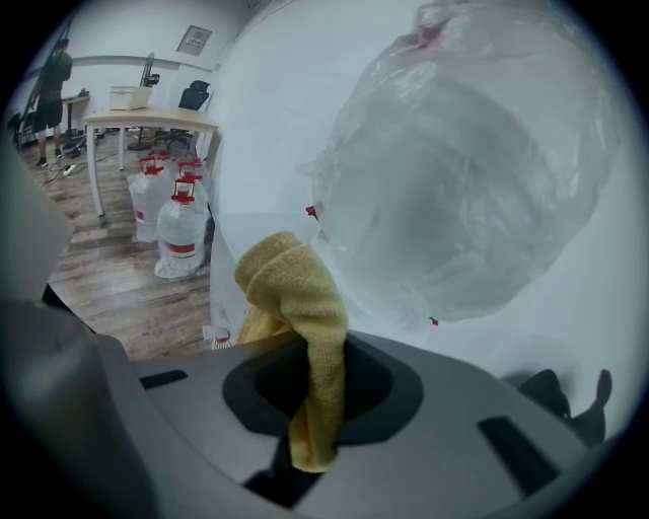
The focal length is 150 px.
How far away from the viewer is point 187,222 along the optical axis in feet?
1.94

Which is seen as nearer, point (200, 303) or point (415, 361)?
point (415, 361)

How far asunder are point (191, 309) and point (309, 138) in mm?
970

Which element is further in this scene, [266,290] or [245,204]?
[245,204]

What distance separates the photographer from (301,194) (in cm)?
43.1

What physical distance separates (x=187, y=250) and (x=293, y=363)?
94.9 cm

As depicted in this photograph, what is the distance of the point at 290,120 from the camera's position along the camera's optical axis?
427mm

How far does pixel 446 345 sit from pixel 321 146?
1.864 feet

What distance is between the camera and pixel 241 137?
0.66 m

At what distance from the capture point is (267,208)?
0.56m

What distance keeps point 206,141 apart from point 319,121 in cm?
109.4

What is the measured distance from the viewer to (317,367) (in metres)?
0.08

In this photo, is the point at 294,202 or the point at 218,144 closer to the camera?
the point at 294,202

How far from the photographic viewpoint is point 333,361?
8.1 cm

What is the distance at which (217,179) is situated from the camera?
0.94m

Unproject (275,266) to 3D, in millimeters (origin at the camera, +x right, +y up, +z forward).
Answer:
(-29, -5, 84)

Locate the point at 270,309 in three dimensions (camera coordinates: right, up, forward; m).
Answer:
(-0.036, -0.033, 0.091)
